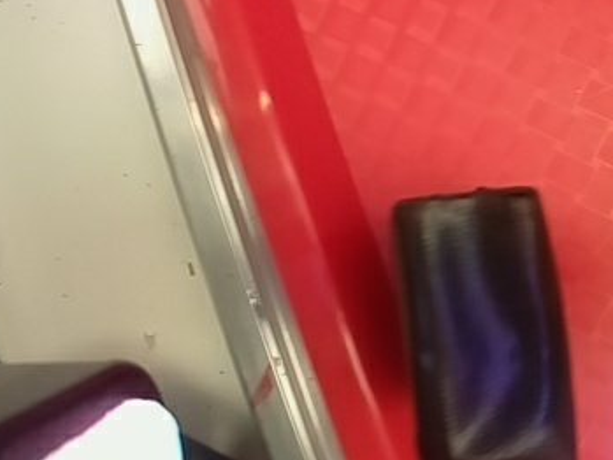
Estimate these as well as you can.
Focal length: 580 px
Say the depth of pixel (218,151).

128 millimetres

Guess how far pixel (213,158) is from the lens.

129 millimetres

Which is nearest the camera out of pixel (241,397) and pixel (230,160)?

pixel (230,160)

